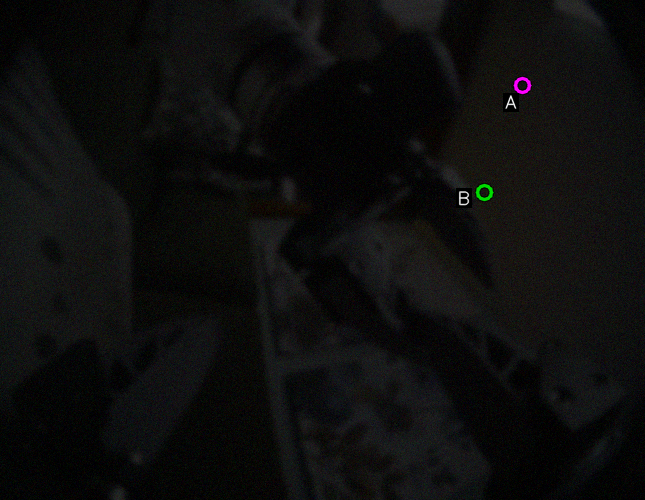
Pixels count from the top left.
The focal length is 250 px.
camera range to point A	120.2 cm
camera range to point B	155.7 cm
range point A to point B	73.5 cm
